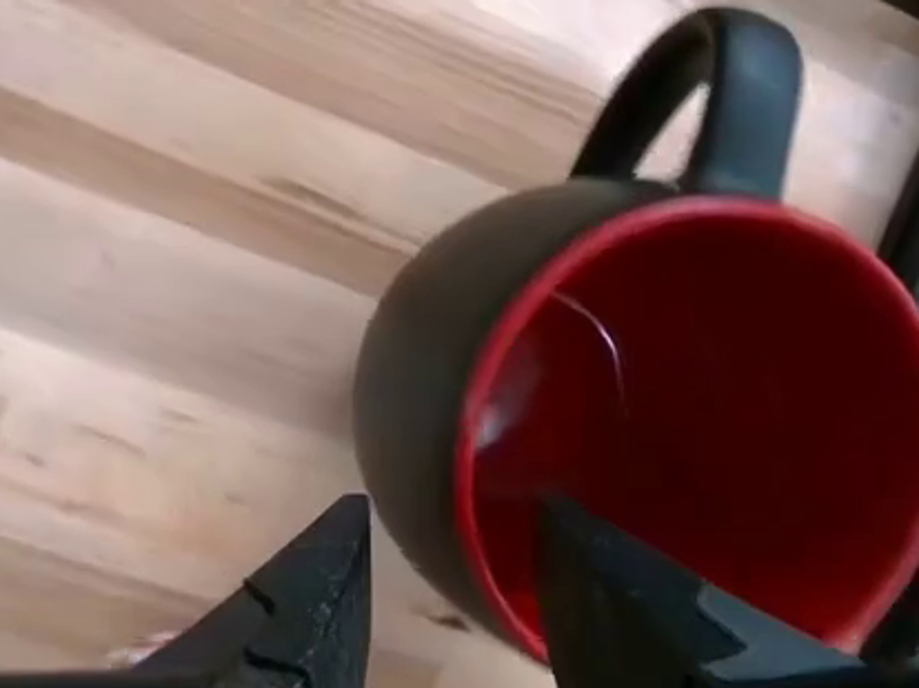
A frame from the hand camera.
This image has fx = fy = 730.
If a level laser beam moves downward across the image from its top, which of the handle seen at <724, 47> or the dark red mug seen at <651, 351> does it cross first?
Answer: the handle
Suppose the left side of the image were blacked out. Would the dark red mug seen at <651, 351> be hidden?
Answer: no
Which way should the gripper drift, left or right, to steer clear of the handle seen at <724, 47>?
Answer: left
